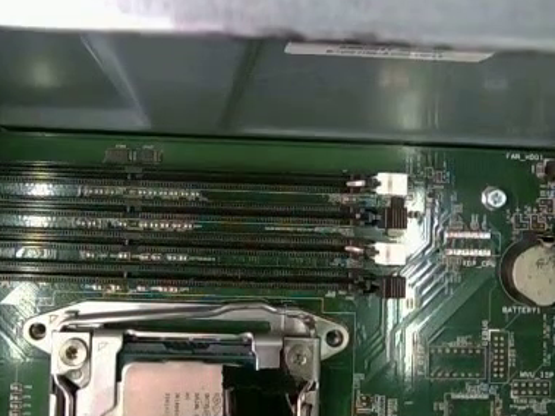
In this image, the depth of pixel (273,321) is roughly 18.6 centimeters.
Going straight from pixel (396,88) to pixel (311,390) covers 10.9 centimeters.
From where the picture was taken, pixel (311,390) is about 18.6 centimeters away.
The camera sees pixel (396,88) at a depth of 11.4 centimeters.
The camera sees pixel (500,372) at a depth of 20.1 centimeters.
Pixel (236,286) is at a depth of 18.6 centimeters.
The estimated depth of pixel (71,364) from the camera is 17.4 centimeters.
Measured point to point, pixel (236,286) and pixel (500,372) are 9.2 centimeters apart.
